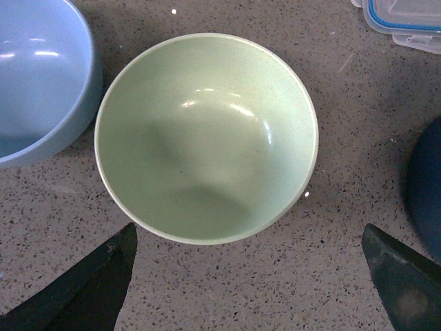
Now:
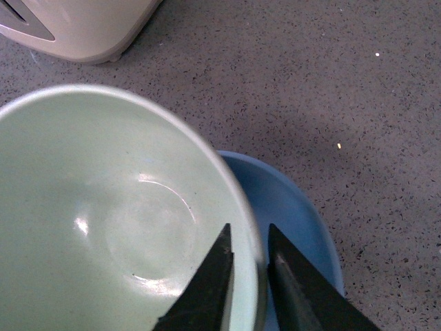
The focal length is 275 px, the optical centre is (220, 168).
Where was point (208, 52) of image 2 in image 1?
out of view
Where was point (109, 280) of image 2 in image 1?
out of view
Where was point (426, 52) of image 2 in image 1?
out of view
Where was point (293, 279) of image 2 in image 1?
on the gripper
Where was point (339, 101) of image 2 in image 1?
out of view
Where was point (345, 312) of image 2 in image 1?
on the gripper
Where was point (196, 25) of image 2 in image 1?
out of view
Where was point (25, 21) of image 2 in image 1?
out of view
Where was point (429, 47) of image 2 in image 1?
out of view
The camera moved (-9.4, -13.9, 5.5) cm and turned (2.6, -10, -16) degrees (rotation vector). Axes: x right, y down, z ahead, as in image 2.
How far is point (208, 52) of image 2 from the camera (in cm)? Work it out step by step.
In image 1: out of view, so can't triangulate
Estimated depth ≈ 24.9 cm
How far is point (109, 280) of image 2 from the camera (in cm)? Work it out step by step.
In image 1: out of view, so can't triangulate
Estimated depth ≈ 15.2 cm
